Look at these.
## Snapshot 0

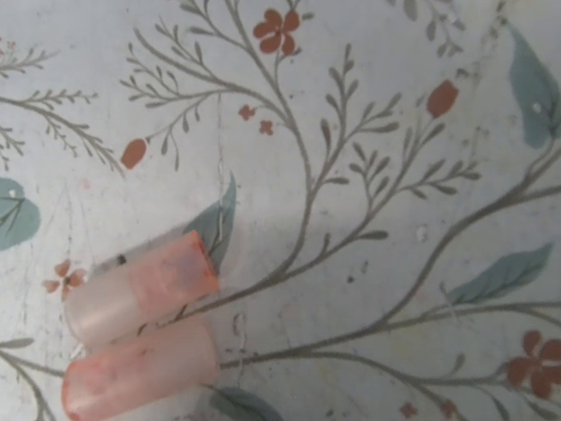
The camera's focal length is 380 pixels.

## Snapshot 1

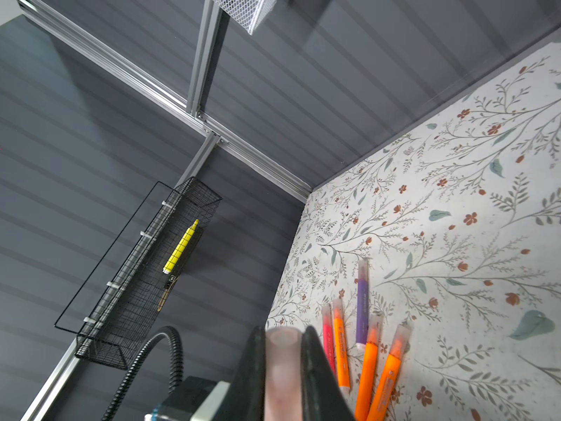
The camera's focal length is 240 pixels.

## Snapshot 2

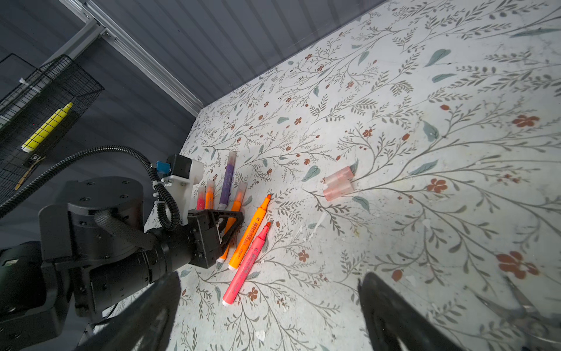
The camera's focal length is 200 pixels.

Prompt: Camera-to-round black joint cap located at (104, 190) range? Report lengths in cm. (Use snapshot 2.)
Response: Along the camera's viewing axis, the round black joint cap located at (104, 190) is 18.5 cm out.

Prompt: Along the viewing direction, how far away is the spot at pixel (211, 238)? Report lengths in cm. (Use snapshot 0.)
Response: The spot at pixel (211, 238) is at a depth of 9.9 cm.

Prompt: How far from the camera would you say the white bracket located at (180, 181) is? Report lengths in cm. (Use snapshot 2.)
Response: Looking through the camera, the white bracket located at (180, 181) is about 26.7 cm away.

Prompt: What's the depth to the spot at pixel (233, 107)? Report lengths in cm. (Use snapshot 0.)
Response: The spot at pixel (233, 107) lies at roughly 10.5 cm from the camera.

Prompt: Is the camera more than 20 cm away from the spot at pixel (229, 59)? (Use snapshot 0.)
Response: No

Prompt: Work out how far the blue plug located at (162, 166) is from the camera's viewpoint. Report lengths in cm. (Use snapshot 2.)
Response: Seen from the camera, the blue plug located at (162, 166) lies at a depth of 25.8 cm.

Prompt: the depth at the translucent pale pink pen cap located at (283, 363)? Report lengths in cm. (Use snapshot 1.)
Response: The estimated depth of the translucent pale pink pen cap located at (283, 363) from the camera is 7.2 cm.

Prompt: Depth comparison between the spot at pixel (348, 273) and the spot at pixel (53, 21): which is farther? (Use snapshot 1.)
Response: When the spot at pixel (348, 273) and the spot at pixel (53, 21) are compared by camera distance, the farther is the spot at pixel (53, 21).

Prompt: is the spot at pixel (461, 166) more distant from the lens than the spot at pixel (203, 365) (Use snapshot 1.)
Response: No

